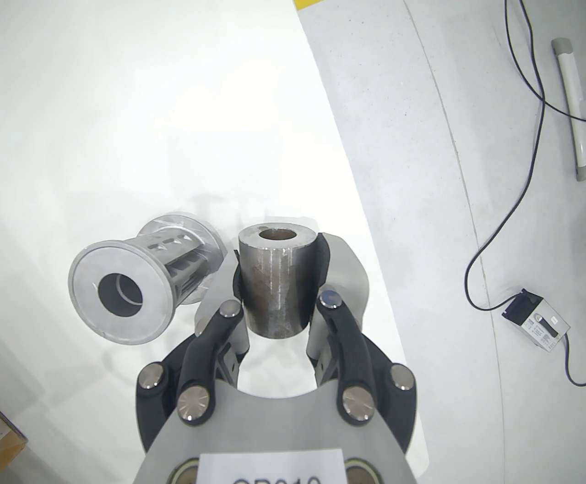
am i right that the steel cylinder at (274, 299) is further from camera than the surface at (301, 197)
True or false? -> False.
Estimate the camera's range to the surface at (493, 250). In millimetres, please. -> 655
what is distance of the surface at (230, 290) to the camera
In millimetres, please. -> 95
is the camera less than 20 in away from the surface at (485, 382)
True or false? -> False.
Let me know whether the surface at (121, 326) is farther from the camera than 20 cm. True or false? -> False.
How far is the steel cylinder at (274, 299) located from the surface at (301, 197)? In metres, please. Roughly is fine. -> 0.07
